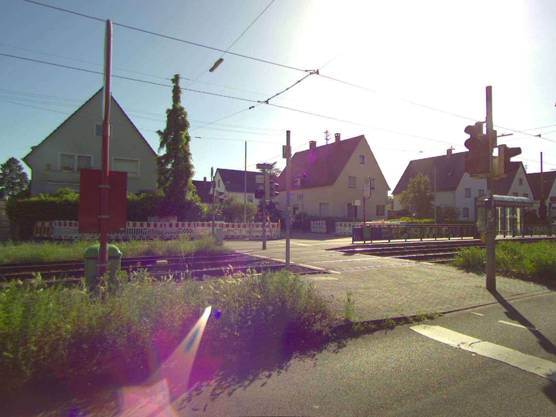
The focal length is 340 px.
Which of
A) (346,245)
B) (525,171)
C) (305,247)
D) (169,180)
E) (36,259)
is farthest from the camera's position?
(525,171)

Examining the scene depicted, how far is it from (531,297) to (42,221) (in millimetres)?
22644

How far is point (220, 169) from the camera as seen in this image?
64680 mm

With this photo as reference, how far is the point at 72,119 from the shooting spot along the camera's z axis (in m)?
25.8

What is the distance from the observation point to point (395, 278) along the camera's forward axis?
743 centimetres

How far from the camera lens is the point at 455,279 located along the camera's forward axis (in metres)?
7.71

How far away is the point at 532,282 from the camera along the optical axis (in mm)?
7561

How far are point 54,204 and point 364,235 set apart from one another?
17.7 m

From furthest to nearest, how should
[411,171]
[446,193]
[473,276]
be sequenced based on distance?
[411,171], [446,193], [473,276]

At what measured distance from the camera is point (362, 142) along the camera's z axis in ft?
136

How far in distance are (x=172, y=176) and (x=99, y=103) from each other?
2006cm

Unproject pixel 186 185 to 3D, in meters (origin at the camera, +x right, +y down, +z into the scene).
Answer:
(-6.42, -1.57, 24.03)

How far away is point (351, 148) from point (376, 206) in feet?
27.0

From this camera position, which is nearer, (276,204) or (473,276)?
(473,276)

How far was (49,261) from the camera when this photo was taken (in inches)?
397

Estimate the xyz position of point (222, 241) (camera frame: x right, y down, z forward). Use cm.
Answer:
(-226, 129, 1381)

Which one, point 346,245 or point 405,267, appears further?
point 346,245

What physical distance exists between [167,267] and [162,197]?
1422 centimetres

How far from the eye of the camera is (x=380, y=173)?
42.9m

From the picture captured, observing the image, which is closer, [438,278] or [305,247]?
[438,278]

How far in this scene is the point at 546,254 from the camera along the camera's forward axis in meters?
8.16

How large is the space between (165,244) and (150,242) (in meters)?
0.60

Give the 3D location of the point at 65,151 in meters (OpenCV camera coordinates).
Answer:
(-15.86, -4.09, 25.59)
